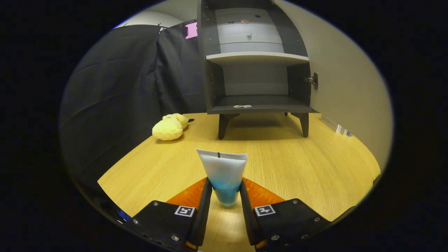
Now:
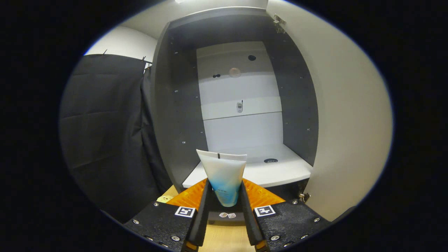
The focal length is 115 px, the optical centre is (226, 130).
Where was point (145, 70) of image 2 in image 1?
[160, 32]
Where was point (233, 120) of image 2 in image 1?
[244, 45]
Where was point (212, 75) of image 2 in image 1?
[227, 22]
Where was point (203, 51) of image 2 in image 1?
[220, 11]
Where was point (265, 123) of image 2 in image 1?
[269, 49]
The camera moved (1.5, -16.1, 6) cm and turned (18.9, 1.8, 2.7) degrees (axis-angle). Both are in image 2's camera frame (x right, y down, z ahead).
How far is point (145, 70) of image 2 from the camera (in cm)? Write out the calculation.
Match in image 1: (160, 32)
Lens distortion: too large to triangulate
Depth by eye ≈ 46.2 cm
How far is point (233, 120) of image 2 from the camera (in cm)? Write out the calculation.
Match in image 1: (244, 45)
Lens distortion: too large to triangulate
Depth by eye ≈ 25.2 cm
